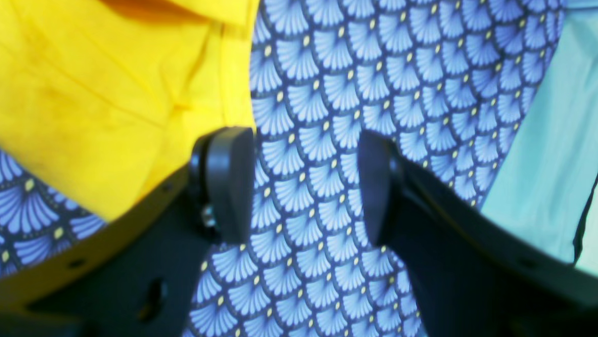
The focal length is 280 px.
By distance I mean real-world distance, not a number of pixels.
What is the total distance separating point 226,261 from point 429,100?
0.644 ft

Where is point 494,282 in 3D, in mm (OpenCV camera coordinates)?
(39, 23, 54)

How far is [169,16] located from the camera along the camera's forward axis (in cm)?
14.6

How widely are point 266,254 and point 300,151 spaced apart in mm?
78

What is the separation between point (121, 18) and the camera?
0.14 metres

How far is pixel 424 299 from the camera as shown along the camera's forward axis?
0.258 feet

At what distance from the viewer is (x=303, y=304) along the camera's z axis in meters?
0.22

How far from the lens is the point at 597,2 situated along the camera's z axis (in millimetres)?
265

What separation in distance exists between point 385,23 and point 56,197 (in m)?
0.23

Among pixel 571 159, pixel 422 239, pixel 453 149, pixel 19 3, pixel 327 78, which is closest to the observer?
pixel 422 239

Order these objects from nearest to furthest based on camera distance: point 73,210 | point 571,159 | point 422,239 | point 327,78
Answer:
point 422,239
point 73,210
point 327,78
point 571,159

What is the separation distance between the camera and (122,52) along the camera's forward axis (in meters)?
0.14

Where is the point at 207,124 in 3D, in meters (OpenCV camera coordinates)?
(-0.054, -0.026, 0.166)

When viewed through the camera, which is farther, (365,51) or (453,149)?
(453,149)

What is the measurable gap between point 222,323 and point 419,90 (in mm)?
227

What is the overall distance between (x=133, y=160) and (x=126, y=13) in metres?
0.07

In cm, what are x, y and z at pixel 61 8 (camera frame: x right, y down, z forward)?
(-10.8, -7.3, 12.8)

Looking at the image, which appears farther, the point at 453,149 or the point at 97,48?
the point at 453,149

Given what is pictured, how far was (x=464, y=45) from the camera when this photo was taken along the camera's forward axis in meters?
0.22

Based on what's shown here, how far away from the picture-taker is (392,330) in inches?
10.26

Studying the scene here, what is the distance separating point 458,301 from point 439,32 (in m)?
0.22

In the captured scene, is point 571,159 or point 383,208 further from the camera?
point 571,159

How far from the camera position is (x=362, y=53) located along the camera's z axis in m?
0.20
